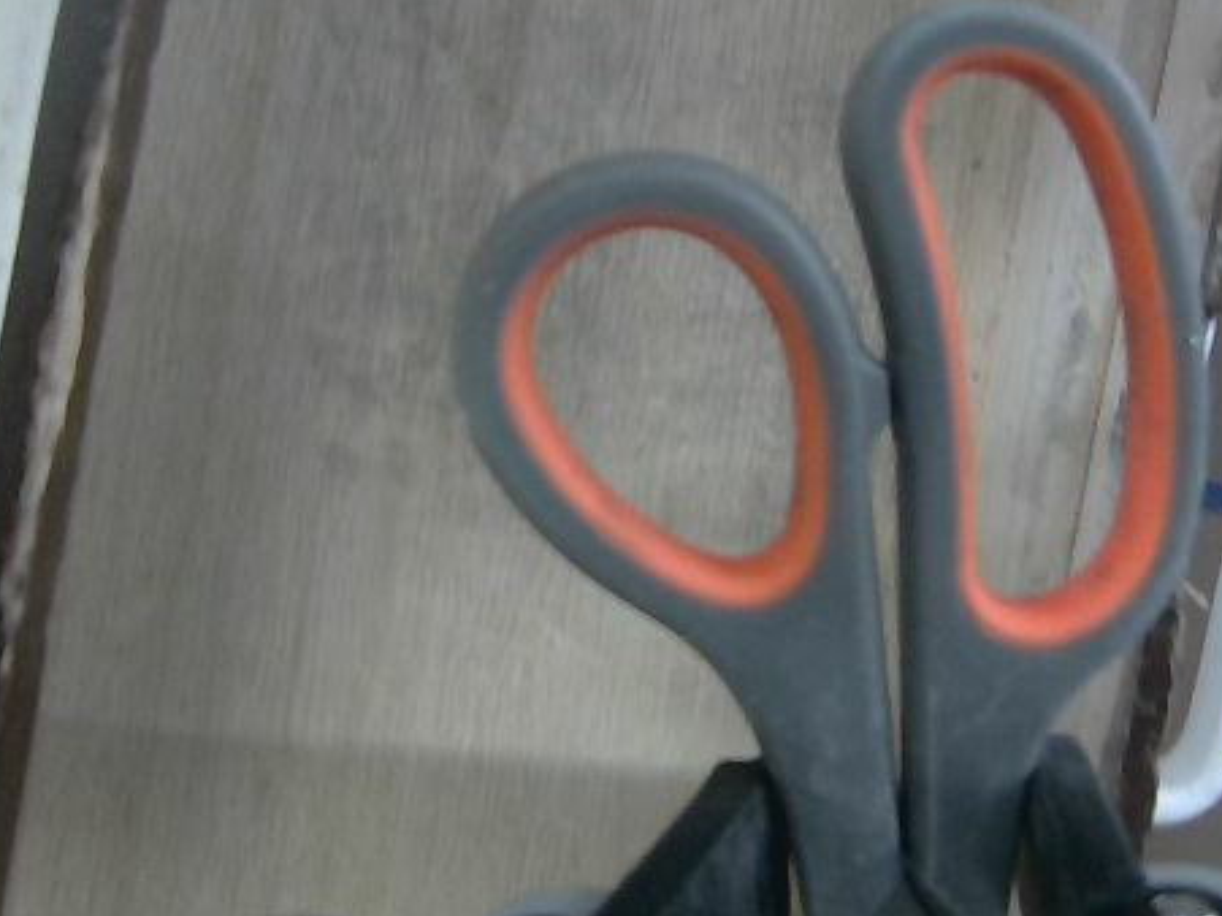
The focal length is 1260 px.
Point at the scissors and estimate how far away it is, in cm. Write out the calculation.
Position in the image: (903, 860)
Endpoints: (686, 638), (1197, 296)
Size in pixels = √((1197 - 686)² + (638 - 296)²) = 615 px
True size ≈ 6.9 cm
Depth = focal length · true size / size in pixels = 1260 · 6.9 / 615 = 14.1 cm
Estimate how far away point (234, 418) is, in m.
0.248
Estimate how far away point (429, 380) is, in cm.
25.3
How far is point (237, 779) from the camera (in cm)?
25.7
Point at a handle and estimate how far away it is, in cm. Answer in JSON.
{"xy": [993, 665], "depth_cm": 14.0}
